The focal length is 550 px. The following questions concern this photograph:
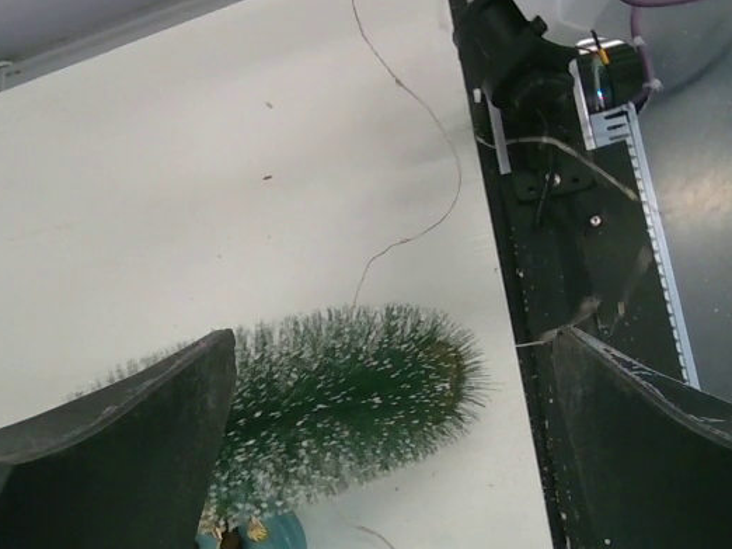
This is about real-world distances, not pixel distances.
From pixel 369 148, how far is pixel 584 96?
0.218 metres

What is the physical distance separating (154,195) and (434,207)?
34.3 centimetres

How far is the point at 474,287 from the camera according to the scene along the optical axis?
51.7cm

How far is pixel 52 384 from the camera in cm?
67.6

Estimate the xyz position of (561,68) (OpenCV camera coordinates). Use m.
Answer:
(0.151, -0.159, 0.411)

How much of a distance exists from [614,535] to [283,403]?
222mm

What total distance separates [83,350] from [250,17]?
0.443m

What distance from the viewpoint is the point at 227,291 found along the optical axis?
2.002 feet

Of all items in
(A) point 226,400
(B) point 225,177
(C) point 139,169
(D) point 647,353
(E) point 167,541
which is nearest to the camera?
(E) point 167,541

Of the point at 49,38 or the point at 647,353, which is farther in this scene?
the point at 49,38

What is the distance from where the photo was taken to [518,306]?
1.642ft

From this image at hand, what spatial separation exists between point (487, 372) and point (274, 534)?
9.05 inches

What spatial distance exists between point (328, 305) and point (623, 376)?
0.473 meters

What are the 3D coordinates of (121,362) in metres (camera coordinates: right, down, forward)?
(-0.280, 0.101, 0.645)

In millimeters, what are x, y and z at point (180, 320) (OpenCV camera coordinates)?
(-207, 52, 626)

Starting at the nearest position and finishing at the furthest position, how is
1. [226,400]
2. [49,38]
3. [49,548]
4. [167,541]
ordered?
[49,548], [167,541], [226,400], [49,38]

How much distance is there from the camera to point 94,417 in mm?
89

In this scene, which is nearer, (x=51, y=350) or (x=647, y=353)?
(x=647, y=353)

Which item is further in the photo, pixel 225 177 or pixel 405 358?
pixel 225 177

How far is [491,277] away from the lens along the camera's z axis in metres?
0.513

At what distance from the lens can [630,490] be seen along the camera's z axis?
9.7cm

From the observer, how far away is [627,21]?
500 mm

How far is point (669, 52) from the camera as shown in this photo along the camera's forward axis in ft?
1.590
